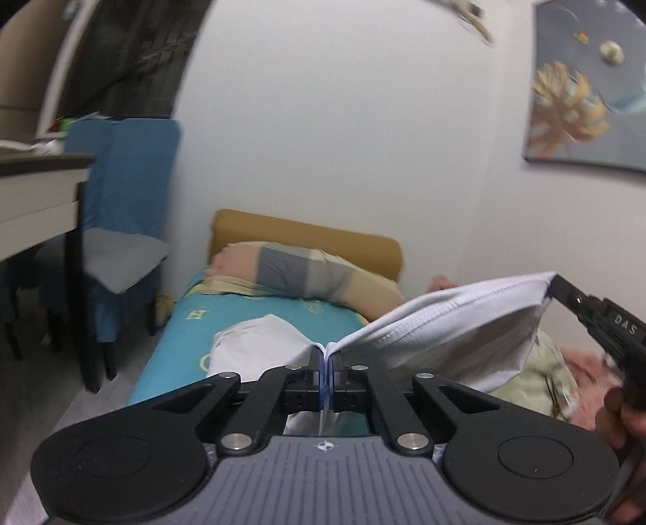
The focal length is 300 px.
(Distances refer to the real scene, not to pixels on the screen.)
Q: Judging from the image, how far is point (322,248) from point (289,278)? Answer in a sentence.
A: The 3D distance between point (322,248) and point (289,278) comes to 33.7 cm.
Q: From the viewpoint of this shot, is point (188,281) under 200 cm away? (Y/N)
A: Y
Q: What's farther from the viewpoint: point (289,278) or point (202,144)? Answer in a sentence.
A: Seen from the camera, of point (289,278) and point (202,144) the further one is point (202,144).
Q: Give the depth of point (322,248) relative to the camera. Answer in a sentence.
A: Measured from the camera, point (322,248) is 122.7 cm away.
